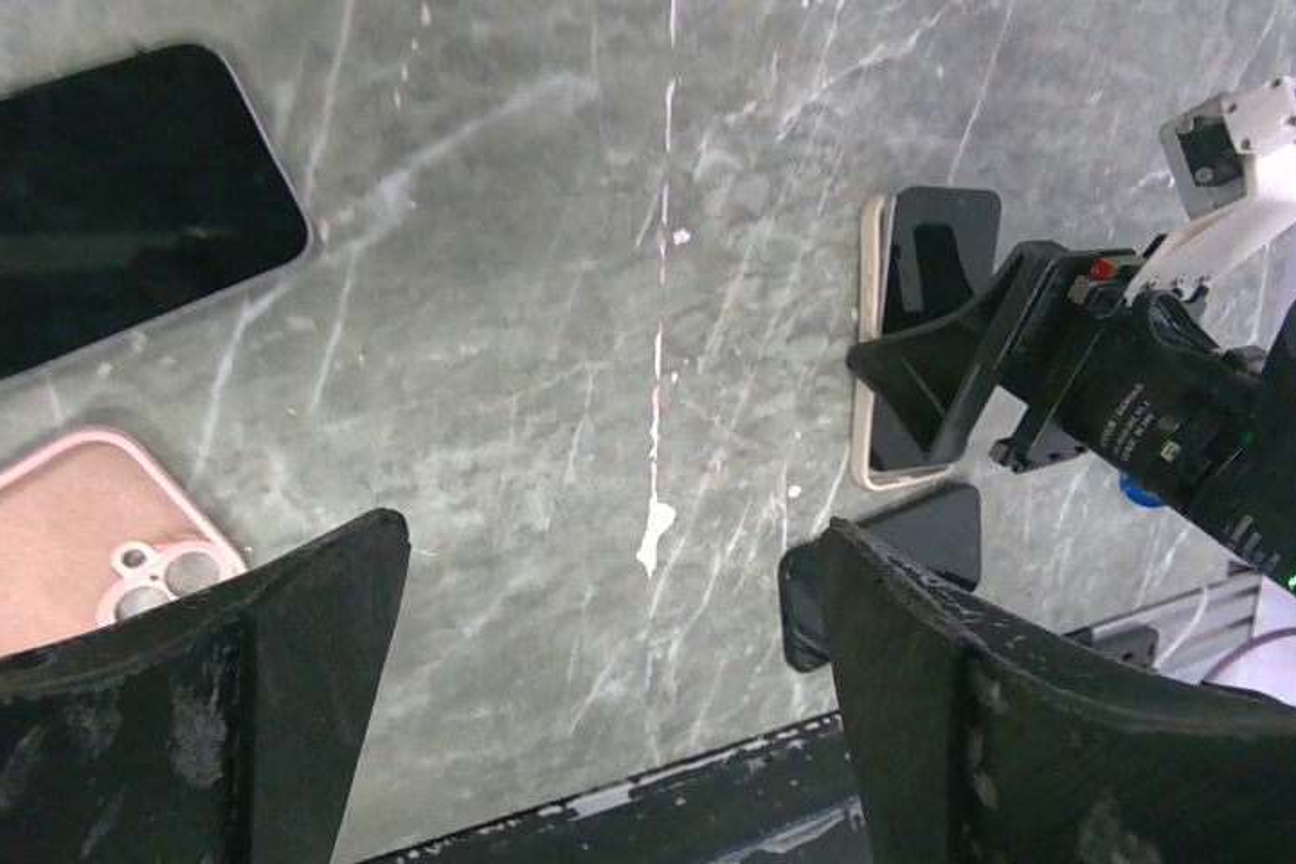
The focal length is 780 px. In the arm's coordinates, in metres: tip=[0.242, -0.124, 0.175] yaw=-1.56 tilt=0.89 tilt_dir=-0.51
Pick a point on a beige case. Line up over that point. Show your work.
Beige case: pixel (78, 540)
Where the gripper would land: (393, 426)
Gap right in the image: about -0.098 m
Gap up in the image: about -0.030 m
Image right, in the arm's axes = (cos(yaw), sin(yaw)) = (cos(-1.56), sin(-1.56)) = (0.011, -1.000)
Image up, in the arm's axes = (-sin(yaw), cos(yaw)) = (1.000, 0.011)
Move = gap right * image right + gap up * image up = -0.098 * (0.011, -1.000) + (-0.030) * (1.000, 0.011) = (-0.031, 0.098) m
New position = tip + move = (0.242, -0.124) + (-0.031, 0.098) = (0.211, -0.026) m
Length of the move = sqrt((-0.031)^2 + 0.098^2) = 0.103 m
Lined up already (within 0.02 m)? 0.103 >= 0.02, so no
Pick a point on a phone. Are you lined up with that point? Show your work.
Phone: pixel (89, 202)
Where the gripper would land: (393, 426)
Gap right in the image: about -0.087 m
Gap up in the image: about 0.073 m
Image right, in the arm's axes = (cos(yaw), sin(yaw)) = (cos(-1.56), sin(-1.56)) = (0.011, -1.000)
Image up, in the arm's axes = (-sin(yaw), cos(yaw)) = (1.000, 0.011)
Move = gap right * image right + gap up * image up = -0.087 * (0.011, -1.000) + 0.073 * (1.000, 0.011) = (0.072, 0.088) m
New position = tip + move = (0.242, -0.124) + (0.072, 0.088) = (0.314, -0.036) m
Length of the move = sqrt(0.072^2 + 0.088^2) = 0.114 m
Lined up (within 0.02 m)? 0.114 >= 0.02, so no
